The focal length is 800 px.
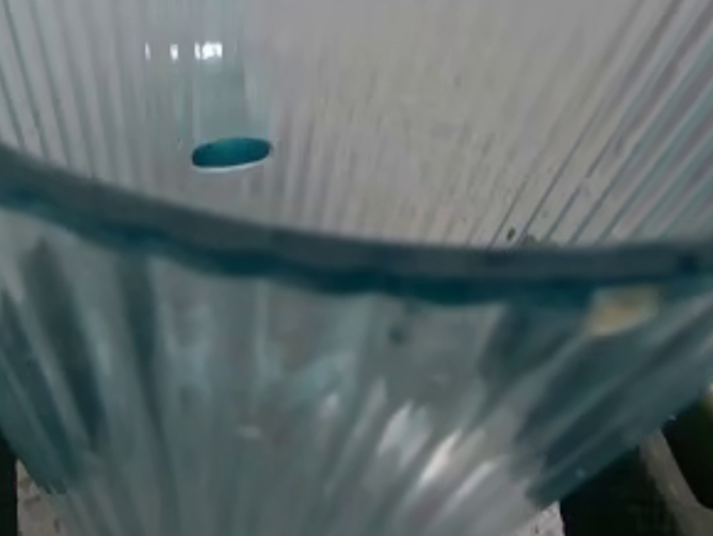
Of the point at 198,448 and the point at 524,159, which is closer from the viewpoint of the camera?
the point at 198,448

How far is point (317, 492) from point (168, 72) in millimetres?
91

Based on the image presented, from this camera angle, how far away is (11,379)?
0.060 meters

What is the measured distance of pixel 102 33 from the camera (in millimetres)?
120

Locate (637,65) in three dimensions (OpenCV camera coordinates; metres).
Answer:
(0.036, -0.026, 0.113)

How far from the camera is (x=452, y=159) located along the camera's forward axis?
0.140m

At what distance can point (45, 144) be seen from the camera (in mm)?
114

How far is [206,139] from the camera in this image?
14.7 cm

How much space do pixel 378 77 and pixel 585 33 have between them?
0.036 m

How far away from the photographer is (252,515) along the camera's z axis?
2.75 inches

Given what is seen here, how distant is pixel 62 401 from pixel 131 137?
0.273 ft

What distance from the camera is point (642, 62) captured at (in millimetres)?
113

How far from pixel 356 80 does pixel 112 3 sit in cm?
4.5

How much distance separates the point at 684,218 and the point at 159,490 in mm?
71

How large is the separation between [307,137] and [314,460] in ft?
0.324

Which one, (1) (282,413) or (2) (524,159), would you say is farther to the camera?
(2) (524,159)

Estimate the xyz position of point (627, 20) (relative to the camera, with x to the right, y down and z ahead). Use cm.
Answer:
(3.5, -3.2, 11.4)

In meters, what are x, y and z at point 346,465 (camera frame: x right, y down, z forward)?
(-0.001, 0.015, 0.061)

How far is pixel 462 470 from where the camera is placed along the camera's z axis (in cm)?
6.5

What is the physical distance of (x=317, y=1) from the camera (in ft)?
0.448
